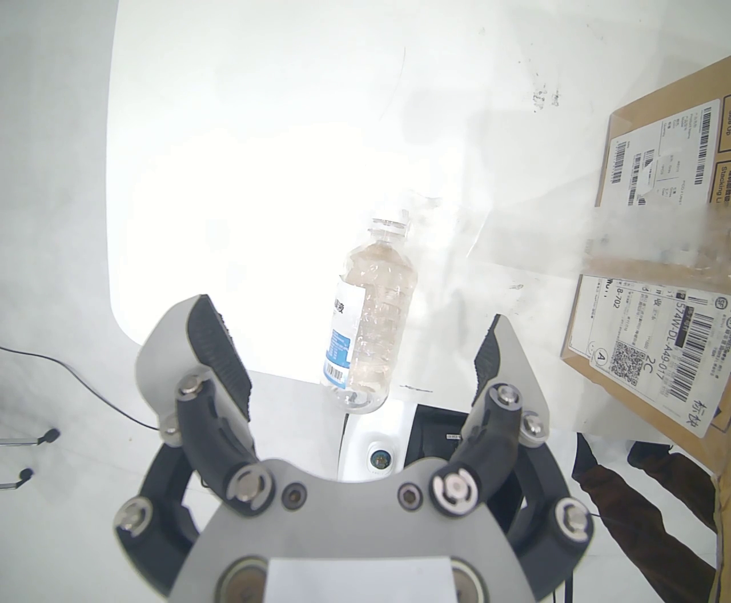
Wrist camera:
- does point (326,296) sit further than 60 centimetres away from the lens
Options: No | Yes
- No
- Checking: how far is point (187,270) from my camera right now?
Options: 41.9 centimetres | 60.7 centimetres | 19.9 centimetres | 28.9 centimetres
- 28.9 centimetres
- What's the camera depth reading for point (305,139)?
Options: 24.7 centimetres | 9.0 centimetres | 40.8 centimetres | 14.9 centimetres
- 24.7 centimetres
- Point (123,124) — depth?
Options: 46.9 centimetres | 25.5 centimetres
- 25.5 centimetres
- Is point (373,95) in excess of 10 centimetres from the lens?
Options: No | Yes
- Yes
- What's the distance to point (446,40) from the camera position?
Options: 8.6 centimetres | 21.7 centimetres | 5.4 centimetres | 13.7 centimetres
- 21.7 centimetres
